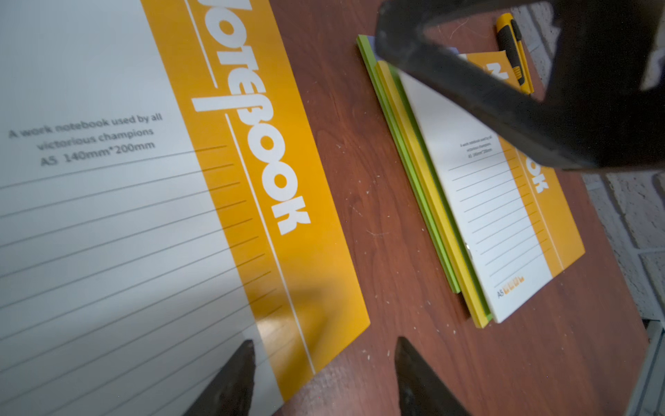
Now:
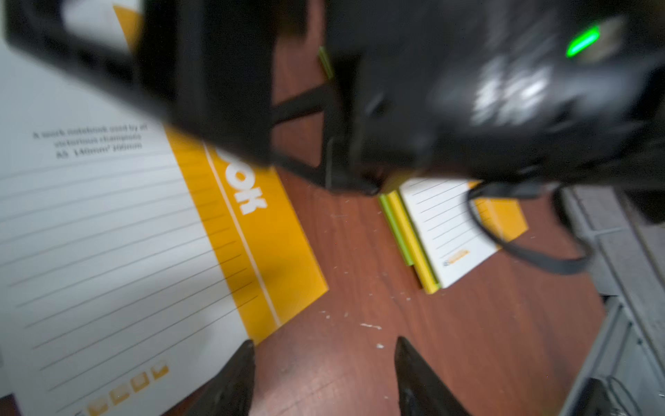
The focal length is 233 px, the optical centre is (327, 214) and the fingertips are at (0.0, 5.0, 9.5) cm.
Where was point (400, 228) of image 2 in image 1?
[446, 247]
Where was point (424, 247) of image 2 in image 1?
[474, 271]
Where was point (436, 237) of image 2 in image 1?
[491, 261]
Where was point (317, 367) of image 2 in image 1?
out of view
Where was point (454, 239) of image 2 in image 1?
[509, 263]
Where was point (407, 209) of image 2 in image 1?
[455, 224]
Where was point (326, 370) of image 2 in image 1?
out of view
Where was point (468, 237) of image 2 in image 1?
[523, 261]
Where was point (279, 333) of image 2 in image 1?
[315, 381]
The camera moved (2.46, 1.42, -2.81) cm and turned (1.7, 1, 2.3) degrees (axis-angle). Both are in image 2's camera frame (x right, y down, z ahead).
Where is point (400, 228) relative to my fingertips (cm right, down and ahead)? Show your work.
In image 1: (446, 247)
Lens distortion: small
With the camera's turn undone = (446, 247) rotated by (-1.7, -1, -2.3) degrees = (443, 249)
Disparity in x = 443 - 400 = 43 px
Pixels from centre = 443 - 327 = 116 px
Depth = (focal length * move right - pixels from centre * move ahead) / disparity = (233 * 2.46 - 116 * (-2.81)) / 43 = (573.18 - (-325.96)) / 43 = 899.14 / 43 = 20.9 cm
Right of the camera = (x - centre x) * depth / focal length = (400 - 327) * 20.9 / 233 = 6.5 cm
Down from the camera = (y - centre y) * depth / focal length = (228 - 214) * 20.9 / 233 = 1.3 cm
From the fingertips = (right, down, depth) - fingertips = (6.5, 1.3, 20.9) - (0.0, 5.0, 9.5) = (6.5, -3.7, 11.4) cm
Would the fingertips close on that exact spot? no
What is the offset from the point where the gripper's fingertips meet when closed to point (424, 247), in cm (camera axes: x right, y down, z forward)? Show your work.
In image 1: (474, 271)
Lens distortion: small
With the camera's turn undone = (474, 271) rotated by (-1.7, -1, -2.3) degrees = (472, 272)
Disparity in x = 472 - 424 = 48 px
Pixels from centre = 472 - 327 = 145 px
Depth = (focal length * move right - pixels from centre * move ahead) / disparity = (233 * 2.46 - 145 * (-2.81)) / 48 = (573.18 - (-407.45)) / 48 = 980.63 / 48 = 20.4 cm
Right of the camera ≈ 8.4 cm
Down from the camera ≈ 2.7 cm
From the fingertips = (right, down, depth) - fingertips = (8.4, 2.7, 20.4) - (0.0, 5.0, 9.5) = (8.4, -2.3, 10.9) cm
Would the fingertips close on that exact spot? no
